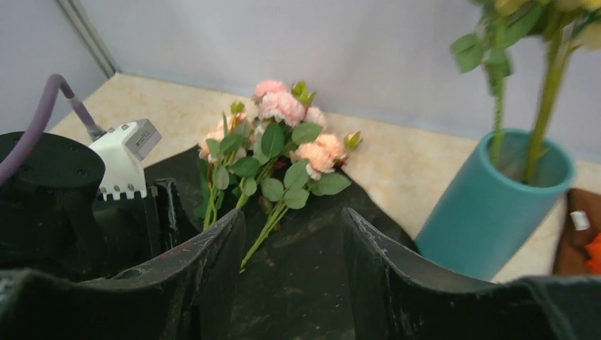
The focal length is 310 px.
How far does the TCP still need to travel forward to reach the level of the vase in cm? Number only. 6.1
Which direction, left or right, aligns the end effector with the vase? right
